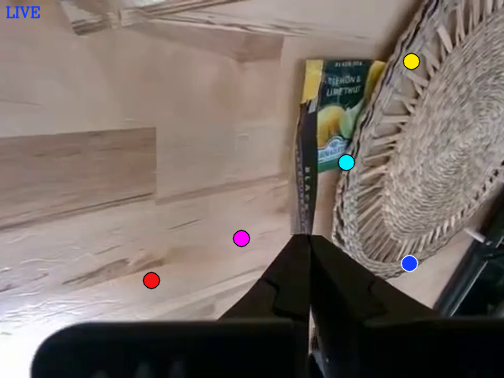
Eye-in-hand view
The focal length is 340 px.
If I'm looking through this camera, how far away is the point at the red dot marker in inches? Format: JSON {"value_in": 8.2}
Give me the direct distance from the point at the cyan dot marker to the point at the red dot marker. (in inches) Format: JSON {"value_in": 6.0}
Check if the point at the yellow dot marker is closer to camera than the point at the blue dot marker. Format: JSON {"value": true}
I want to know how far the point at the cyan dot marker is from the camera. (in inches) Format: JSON {"value_in": 9.5}
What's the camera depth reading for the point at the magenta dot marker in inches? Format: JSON {"value_in": 9.1}
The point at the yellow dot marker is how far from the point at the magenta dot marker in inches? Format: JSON {"value_in": 6.6}
